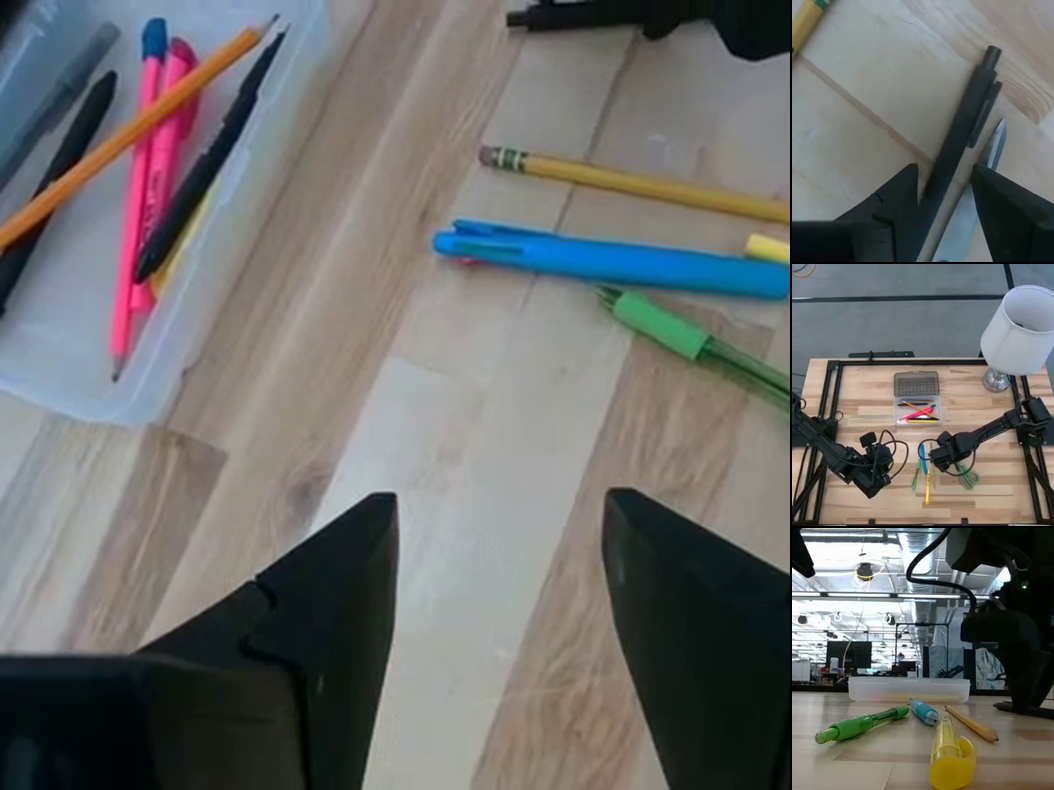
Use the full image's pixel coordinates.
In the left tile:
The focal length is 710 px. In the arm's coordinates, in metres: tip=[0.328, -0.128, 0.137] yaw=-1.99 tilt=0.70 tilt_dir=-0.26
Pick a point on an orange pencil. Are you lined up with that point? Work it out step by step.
Orange pencil: pixel (108, 150)
Where the gripper would land if it went straight down: (524, 596)
Error right in the picture ≈ -0.175 m
Error up in the picture ≈ 0.190 m
Picture right, in the arm's axes = (cos(yaw), sin(yaw)) = (cos(-1.99), sin(-1.99)) = (-0.407, -0.913)
Picture up, in the arm's axes = (-sin(yaw), cos(yaw)) = (0.913, -0.407)
Move = error right * picture right + error up * picture up = -0.175 * (-0.407, -0.913) + 0.190 * (0.913, -0.407) = (0.245, 0.082) m
Goal = tip + move = (0.328, -0.128) + (0.245, 0.082) = (0.573, -0.046) m
Length of the move = sqrt(0.245^2 + 0.082^2) = 0.258 m
Lined up (within 0.02 m)? 0.258 >= 0.02, so no
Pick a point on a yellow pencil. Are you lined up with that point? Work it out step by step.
Yellow pencil: pixel (732, 198)
Where the gripper would land if it went straight down: (524, 596)
Error right in the picture ≈ 0.085 m
Error up in the picture ≈ 0.145 m
Picture right, in the arm's axes = (cos(yaw), sin(yaw)) = (cos(-1.99), sin(-1.99)) = (-0.407, -0.913)
Picture up, in the arm's axes = (-sin(yaw), cos(yaw)) = (0.913, -0.407)
Move = error right * picture right + error up * picture up = 0.085 * (-0.407, -0.913) + 0.145 * (0.913, -0.407) = (0.098, -0.137) m
Goal = tip + move = (0.328, -0.128) + (0.098, -0.137) = (0.426, -0.265) m
Length of the move = sqrt(0.098^2 + (-0.137)^2) = 0.168 m
Lined up (within 0.02 m)? 0.168 >= 0.02, so no
